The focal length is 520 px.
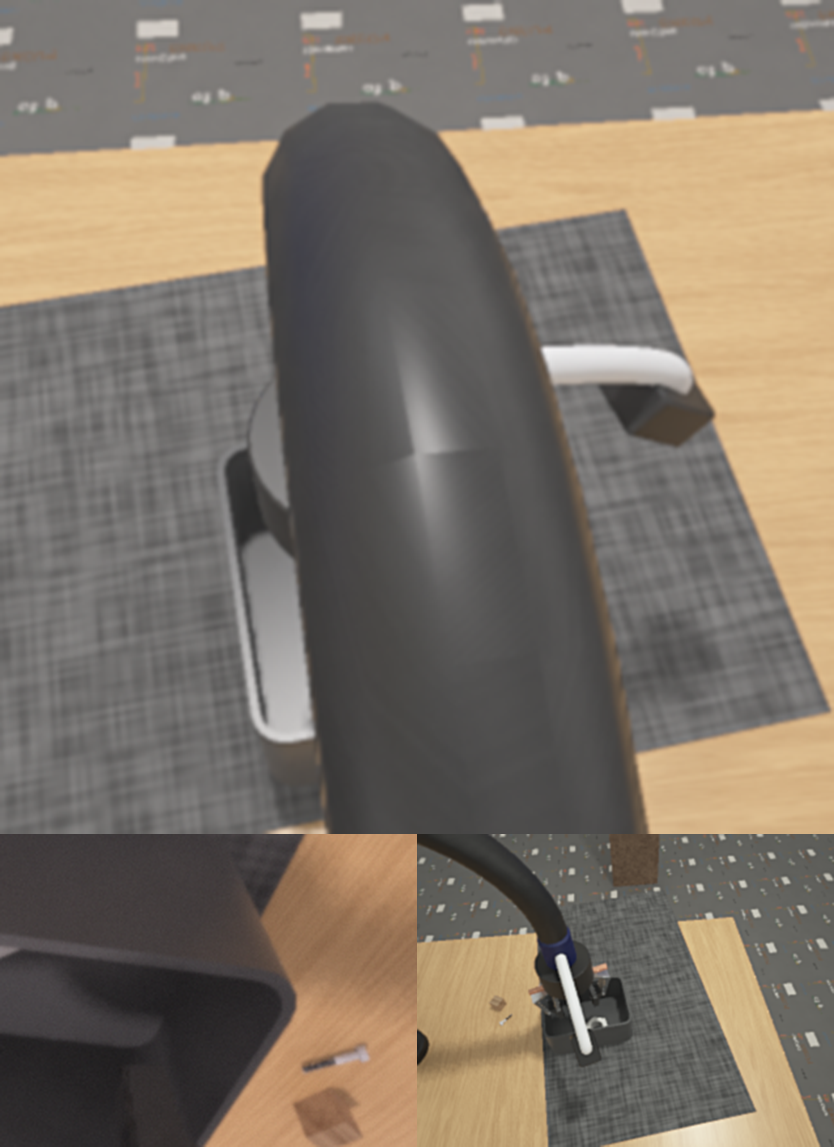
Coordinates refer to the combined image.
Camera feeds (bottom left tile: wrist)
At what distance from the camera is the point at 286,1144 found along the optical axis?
32.9cm

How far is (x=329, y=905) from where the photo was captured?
8.26 inches

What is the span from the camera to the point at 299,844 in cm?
18.7

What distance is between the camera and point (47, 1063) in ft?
0.699

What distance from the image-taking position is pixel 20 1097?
196mm

